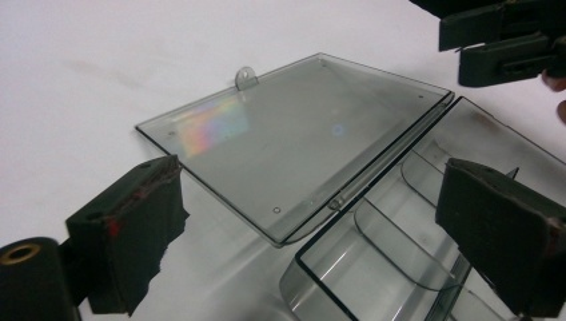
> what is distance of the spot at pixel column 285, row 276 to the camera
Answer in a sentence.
The spot at pixel column 285, row 276 lies at roughly 14.3 cm from the camera.
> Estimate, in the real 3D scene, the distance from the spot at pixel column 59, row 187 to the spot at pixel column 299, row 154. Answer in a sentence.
The distance of the spot at pixel column 59, row 187 from the spot at pixel column 299, row 154 is about 13.8 cm.
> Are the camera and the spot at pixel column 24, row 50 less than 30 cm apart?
Yes.
